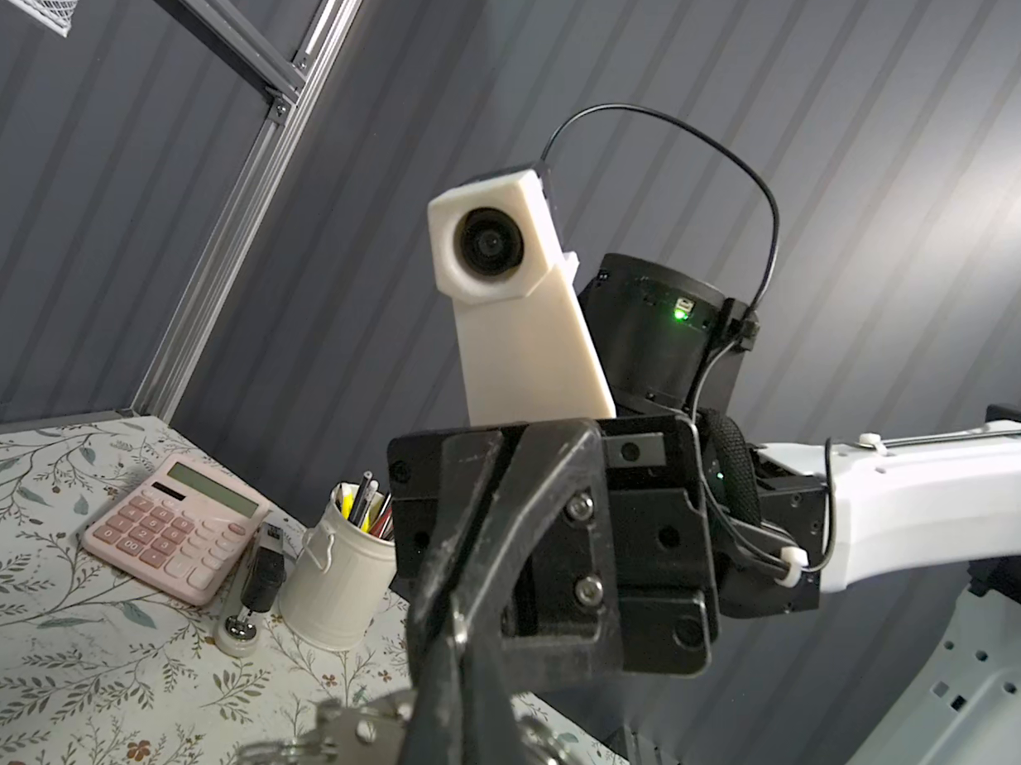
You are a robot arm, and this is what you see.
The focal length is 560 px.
Query: Does the pink calculator at pixel [174, 535] measure less than 7 inches from side to side? Yes or no?
Result: yes
Query: What's the distance to the pink calculator at pixel [174, 535] from the camera position?
Result: 20.5 inches
